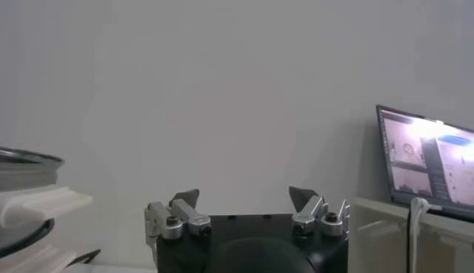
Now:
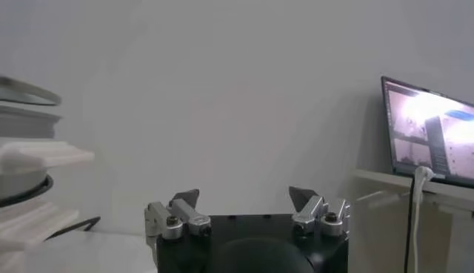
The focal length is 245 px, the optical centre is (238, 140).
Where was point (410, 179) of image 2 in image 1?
[407, 210]
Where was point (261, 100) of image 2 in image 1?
[258, 131]
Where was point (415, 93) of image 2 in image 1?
[411, 120]
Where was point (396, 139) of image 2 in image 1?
[394, 167]
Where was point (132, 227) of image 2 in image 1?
[132, 259]
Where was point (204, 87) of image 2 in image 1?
[203, 120]
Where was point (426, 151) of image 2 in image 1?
[425, 179]
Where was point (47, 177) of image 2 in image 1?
[48, 220]
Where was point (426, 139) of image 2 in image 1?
[424, 166]
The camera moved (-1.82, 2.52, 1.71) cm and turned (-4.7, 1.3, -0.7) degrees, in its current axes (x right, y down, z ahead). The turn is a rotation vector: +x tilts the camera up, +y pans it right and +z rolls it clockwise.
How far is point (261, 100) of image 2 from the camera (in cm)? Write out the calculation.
Same point in image 1: (258, 131)
Lens distortion: small
Corrected for the turn = (258, 131) rotated by (4.7, -1.3, 0.7) degrees = (253, 111)
Parallax in y = 111 - 100 = 11 px
Pixels from centre = 111 - 140 = -29 px
Depth = (focal length * move down - pixels from centre * move ahead) / parallax = (245 * 2.52 - (-29) * 1.71) / 11 = (617.4 - (-49.59)) / 11 = 666.99 / 11 = 60.6 cm
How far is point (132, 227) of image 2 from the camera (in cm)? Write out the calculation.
Same point in image 1: (132, 259)
Lens distortion: small
Corrected for the turn = (132, 259) rotated by (4.7, -1.3, 0.7) degrees = (128, 235)
Parallax in y = 235 - 227 = 8 px, too small to triangulate
Estimated depth ≈ 53.0 cm
